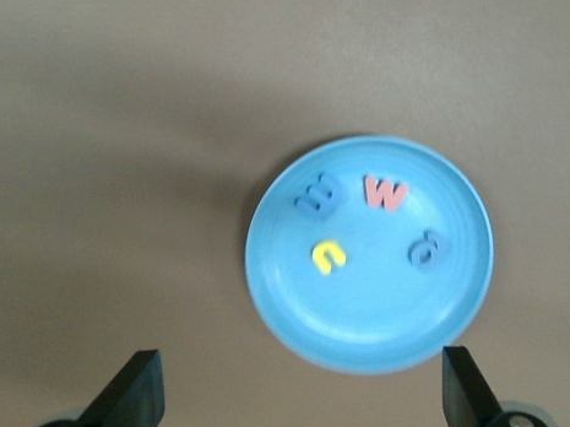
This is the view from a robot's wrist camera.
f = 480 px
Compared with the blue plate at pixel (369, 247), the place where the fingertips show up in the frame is lower.
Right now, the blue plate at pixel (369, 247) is 0.229 metres from the gripper tips.
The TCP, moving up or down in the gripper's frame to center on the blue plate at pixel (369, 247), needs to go 0.021 metres down.
